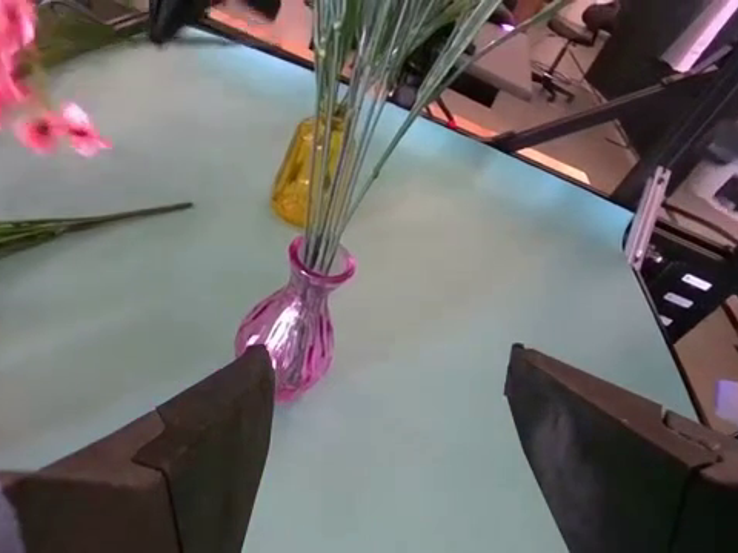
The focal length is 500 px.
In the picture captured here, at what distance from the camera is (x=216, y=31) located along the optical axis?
717mm

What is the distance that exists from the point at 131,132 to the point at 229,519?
48.8 cm

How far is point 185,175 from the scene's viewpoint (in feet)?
1.518

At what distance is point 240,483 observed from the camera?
0.081 meters

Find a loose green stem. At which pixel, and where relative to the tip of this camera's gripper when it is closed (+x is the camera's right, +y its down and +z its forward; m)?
(23, 231), offset (-0.245, -0.051, 0.223)

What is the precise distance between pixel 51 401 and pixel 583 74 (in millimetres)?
5754

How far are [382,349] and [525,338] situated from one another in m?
0.158

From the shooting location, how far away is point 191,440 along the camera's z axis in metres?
0.064

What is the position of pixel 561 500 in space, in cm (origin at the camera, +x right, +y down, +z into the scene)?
(3.3, 3.8, 8.6)

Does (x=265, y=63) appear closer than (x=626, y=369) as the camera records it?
No

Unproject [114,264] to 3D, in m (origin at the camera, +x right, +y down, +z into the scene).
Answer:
(-0.186, -0.008, 0.355)

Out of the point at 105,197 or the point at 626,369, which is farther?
the point at 626,369

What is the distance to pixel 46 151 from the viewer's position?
41.1 centimetres

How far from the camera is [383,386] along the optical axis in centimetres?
36.8

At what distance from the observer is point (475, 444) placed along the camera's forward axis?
1.185 ft

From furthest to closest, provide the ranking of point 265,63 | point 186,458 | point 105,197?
1. point 265,63
2. point 105,197
3. point 186,458

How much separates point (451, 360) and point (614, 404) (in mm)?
343

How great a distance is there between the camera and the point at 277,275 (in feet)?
1.351
